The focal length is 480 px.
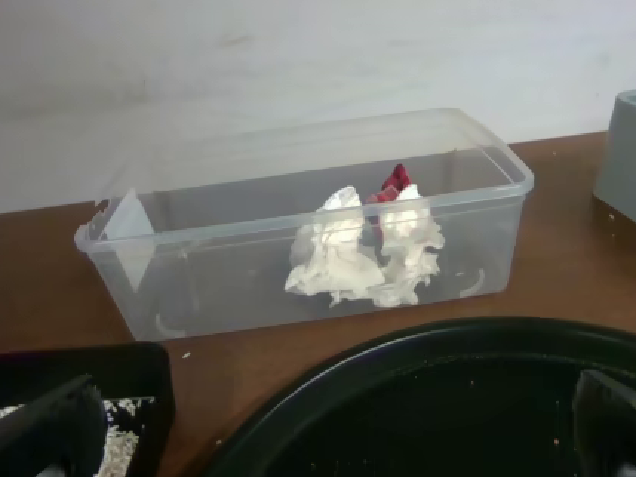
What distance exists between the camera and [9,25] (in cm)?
52.0

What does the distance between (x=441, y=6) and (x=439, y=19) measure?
0.014 m

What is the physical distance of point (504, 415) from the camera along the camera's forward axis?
0.277 metres

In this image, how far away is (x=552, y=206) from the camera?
1.556 feet

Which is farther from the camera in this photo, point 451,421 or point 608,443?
point 451,421

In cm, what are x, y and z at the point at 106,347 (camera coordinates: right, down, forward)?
(-13.2, 6.8, 30.9)

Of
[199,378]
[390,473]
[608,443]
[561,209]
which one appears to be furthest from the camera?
[561,209]

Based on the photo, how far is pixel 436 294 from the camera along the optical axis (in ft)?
1.200

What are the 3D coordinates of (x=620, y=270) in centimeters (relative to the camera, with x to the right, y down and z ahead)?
(24.6, 2.6, 37.7)

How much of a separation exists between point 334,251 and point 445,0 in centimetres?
37.0

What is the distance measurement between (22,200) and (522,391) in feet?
2.015

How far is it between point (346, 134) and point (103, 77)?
0.294 m

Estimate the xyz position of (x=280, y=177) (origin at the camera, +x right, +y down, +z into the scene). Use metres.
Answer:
(-0.037, -0.063, 0.491)

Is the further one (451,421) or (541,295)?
(541,295)

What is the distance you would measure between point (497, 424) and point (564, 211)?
0.275 metres

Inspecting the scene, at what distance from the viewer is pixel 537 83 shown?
58.5 centimetres

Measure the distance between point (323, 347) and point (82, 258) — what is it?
0.298 meters

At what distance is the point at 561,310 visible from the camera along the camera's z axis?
1.147 feet

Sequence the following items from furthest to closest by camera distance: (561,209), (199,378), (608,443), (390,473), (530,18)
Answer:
(530,18) > (561,209) > (199,378) > (390,473) > (608,443)

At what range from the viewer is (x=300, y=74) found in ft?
1.860

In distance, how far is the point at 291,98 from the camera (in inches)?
22.87

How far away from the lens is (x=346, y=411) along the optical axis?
29.5cm

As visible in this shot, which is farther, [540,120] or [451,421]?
[540,120]
